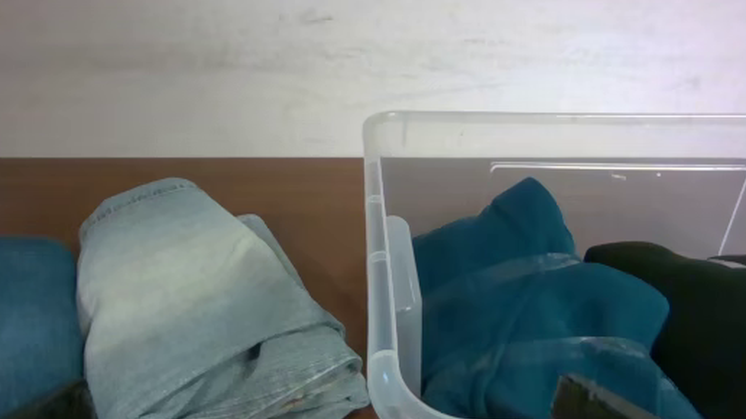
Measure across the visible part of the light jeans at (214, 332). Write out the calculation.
Actual size ~ 14.9 cm
Edges: (85, 351), (330, 316)
Apparent size = sqrt((330 - 85)**2 + (351 - 316)**2) = 247 px
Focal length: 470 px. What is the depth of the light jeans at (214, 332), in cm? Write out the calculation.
Depth = focal length * actual size / apparent size = 470 * 14.9 / 247 = 28.4 cm
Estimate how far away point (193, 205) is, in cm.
38.4
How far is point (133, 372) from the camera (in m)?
0.255
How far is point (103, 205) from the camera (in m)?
0.395
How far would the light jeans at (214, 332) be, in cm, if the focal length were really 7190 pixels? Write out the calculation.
Depth = focal length * actual size / apparent size = 7190 * 14.9 / 247 = 433.7 cm
